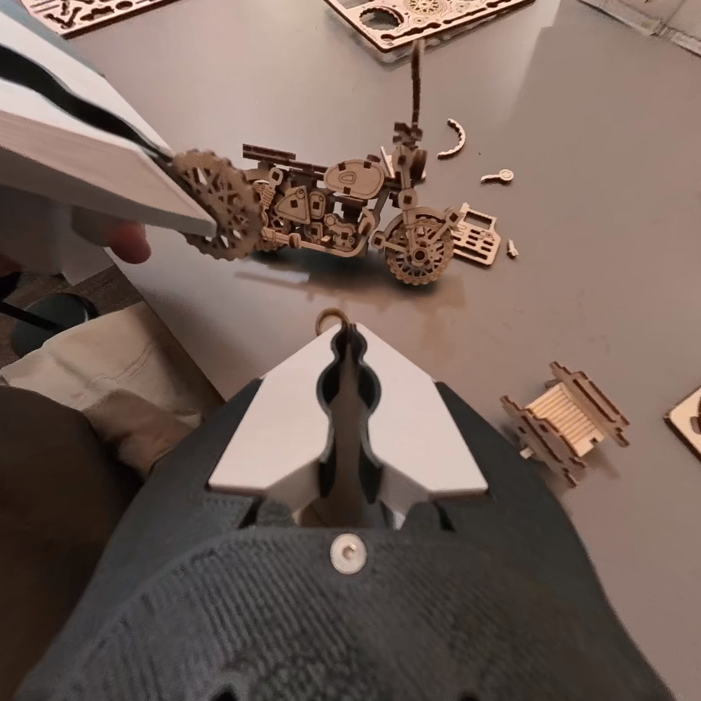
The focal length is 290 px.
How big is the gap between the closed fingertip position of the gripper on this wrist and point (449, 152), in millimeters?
140

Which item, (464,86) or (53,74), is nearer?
(53,74)

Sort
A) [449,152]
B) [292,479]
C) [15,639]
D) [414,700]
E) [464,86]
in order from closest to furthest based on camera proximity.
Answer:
[414,700] → [292,479] → [15,639] → [449,152] → [464,86]

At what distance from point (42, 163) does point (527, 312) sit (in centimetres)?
19.6

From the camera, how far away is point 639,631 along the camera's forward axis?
116mm

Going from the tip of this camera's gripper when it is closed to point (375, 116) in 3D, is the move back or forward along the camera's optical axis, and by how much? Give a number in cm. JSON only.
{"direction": "forward", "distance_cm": 5.6}

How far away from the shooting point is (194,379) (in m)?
0.218

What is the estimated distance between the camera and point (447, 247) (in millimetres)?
148

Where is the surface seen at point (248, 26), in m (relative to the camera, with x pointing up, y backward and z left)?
(0.264, -0.240, 0.084)

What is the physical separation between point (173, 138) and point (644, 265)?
308 millimetres

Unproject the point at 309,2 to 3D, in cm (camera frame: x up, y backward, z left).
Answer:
(29.8, -25.2, 3.5)

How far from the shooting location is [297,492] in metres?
0.068

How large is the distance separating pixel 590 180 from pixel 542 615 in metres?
0.247

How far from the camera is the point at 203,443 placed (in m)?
0.074

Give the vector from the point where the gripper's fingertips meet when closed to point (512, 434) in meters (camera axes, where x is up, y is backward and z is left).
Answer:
(-0.055, 0.012, -0.077)

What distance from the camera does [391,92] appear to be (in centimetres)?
21.7

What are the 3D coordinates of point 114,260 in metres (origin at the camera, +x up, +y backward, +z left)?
(0.052, -0.168, 0.135)

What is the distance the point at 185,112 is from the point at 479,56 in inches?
8.98

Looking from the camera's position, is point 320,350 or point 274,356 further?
point 274,356

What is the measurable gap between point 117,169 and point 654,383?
0.774 feet

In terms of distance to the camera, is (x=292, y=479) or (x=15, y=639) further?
(x=15, y=639)

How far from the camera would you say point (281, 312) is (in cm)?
16.0

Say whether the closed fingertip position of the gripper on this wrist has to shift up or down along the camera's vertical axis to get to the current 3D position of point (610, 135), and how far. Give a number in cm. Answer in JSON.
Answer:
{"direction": "up", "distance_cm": 13.5}

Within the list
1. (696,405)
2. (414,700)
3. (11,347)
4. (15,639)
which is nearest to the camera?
(414,700)

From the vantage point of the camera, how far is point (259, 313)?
0.160 meters

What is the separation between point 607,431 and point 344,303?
13.4cm

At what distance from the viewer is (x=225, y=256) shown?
4.09 inches
